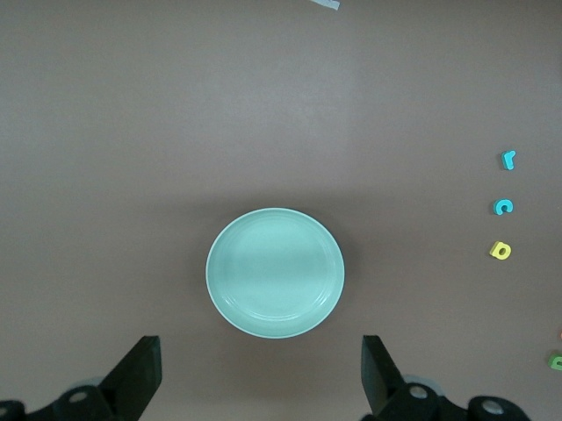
The estimated depth of the spot at pixel [227, 367] from the camera is 0.54 metres.
The spot at pixel [227, 367] lies at a distance from the spot at pixel [147, 23] of about 0.51 metres.
The z-distance from the camera to the spot at pixel [476, 262] is 0.51 metres.
